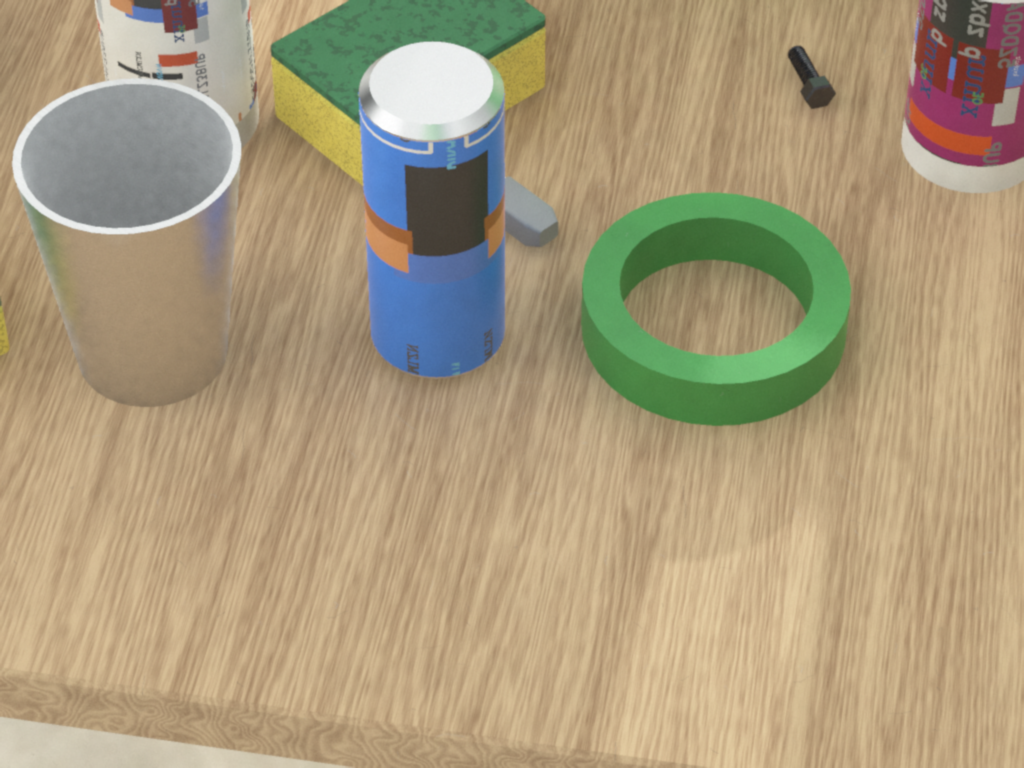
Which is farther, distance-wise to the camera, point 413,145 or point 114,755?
point 114,755

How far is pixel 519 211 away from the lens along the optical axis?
47.61 inches

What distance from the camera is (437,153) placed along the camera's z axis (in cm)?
107.2

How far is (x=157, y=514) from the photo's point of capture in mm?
1118

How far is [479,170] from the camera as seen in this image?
42.79 inches

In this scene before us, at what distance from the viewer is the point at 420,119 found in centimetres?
106.9

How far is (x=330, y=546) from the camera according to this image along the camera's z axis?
3.635ft

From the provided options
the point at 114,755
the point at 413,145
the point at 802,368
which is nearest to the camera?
the point at 413,145

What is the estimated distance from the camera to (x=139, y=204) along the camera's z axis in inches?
45.66

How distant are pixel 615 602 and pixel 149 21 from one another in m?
0.305

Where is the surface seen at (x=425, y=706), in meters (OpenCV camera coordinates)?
(-0.031, 0.115, 1.058)

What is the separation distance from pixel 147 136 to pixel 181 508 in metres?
0.143

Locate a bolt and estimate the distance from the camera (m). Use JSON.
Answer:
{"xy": [810, 79], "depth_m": 1.265}

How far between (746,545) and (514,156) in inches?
9.00

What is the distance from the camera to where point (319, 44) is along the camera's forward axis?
1238mm

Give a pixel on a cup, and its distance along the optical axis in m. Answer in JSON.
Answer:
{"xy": [142, 277], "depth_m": 1.090}

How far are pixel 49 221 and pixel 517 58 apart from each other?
25.6 cm

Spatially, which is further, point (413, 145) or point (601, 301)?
point (601, 301)

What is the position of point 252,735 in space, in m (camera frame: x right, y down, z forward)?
(-0.093, 0.126, 1.070)
